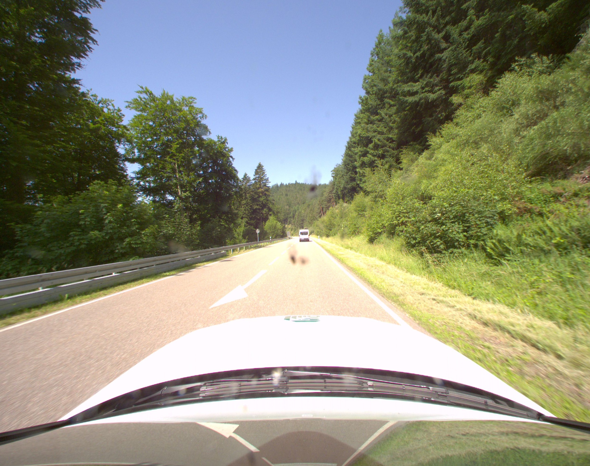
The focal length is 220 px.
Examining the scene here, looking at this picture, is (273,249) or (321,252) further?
(273,249)

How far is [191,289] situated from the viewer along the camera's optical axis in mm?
6487

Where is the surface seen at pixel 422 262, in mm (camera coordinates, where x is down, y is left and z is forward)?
(1102, -4518, 8063)

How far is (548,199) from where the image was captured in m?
7.10

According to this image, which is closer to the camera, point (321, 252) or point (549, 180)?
point (549, 180)

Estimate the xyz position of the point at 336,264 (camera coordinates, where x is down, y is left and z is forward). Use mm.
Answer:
(1613, -1859, 10902)

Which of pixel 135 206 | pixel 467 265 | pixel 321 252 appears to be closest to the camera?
pixel 467 265

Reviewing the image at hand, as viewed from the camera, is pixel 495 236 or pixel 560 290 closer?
pixel 560 290

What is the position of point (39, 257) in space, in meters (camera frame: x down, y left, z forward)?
(1.01, 10.55, 8.95)

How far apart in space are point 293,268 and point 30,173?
14.7 metres

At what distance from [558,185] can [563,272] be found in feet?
13.7

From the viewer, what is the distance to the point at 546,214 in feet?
21.8

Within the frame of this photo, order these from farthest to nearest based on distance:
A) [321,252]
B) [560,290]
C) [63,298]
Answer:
1. [321,252]
2. [63,298]
3. [560,290]

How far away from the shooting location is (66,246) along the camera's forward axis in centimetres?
806

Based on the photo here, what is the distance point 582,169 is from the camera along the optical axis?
23.2ft

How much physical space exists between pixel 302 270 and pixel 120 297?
608 cm

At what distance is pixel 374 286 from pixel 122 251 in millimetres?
10041

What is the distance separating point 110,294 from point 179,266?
186 inches

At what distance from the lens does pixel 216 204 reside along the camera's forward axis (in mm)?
43764

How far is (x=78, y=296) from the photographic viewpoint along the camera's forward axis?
5.94m

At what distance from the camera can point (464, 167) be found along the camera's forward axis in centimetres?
1007

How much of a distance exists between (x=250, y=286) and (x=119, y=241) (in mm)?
6995

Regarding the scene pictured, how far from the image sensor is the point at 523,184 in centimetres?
790
